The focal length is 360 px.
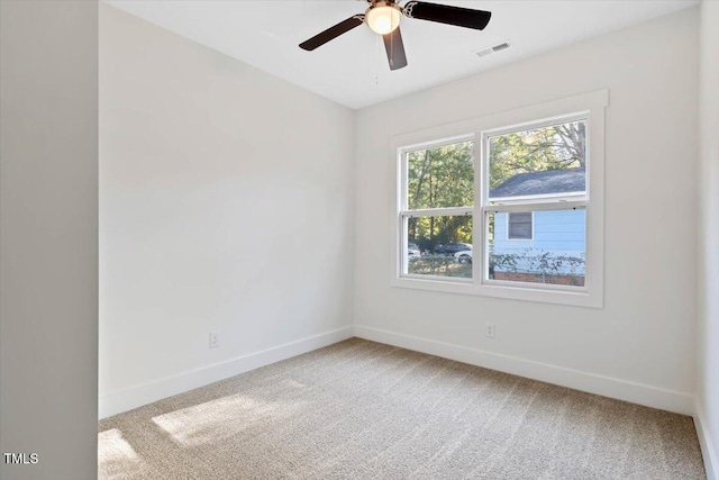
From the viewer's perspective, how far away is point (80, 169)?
2.36 ft

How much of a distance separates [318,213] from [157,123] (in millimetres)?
1730

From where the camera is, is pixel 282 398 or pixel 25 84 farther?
pixel 282 398

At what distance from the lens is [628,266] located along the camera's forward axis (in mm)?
2627

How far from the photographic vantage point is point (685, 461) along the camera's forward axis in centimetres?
193

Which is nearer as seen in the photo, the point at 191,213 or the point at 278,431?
the point at 278,431

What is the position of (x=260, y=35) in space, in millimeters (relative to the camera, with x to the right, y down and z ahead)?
(-763, -1569, 2732)

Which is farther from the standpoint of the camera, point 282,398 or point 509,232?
point 509,232

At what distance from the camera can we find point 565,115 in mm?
2904

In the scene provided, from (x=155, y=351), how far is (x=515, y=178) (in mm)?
3289

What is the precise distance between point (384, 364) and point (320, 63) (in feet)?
9.24

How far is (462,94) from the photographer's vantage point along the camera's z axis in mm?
3467

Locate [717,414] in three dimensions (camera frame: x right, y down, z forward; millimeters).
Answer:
(1721, 838, 1713)

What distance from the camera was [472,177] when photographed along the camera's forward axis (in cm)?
350

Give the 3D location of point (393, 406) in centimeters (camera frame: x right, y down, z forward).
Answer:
(25, 119, 255)

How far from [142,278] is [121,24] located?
1.75 metres

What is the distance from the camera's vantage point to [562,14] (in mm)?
2482

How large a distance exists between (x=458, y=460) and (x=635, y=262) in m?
1.91

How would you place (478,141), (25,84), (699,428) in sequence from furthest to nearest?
1. (478,141)
2. (699,428)
3. (25,84)

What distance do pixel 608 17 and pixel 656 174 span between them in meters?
1.17

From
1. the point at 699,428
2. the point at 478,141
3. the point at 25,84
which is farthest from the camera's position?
the point at 478,141

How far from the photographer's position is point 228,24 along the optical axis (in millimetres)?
2590

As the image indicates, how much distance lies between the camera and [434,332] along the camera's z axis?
3656mm
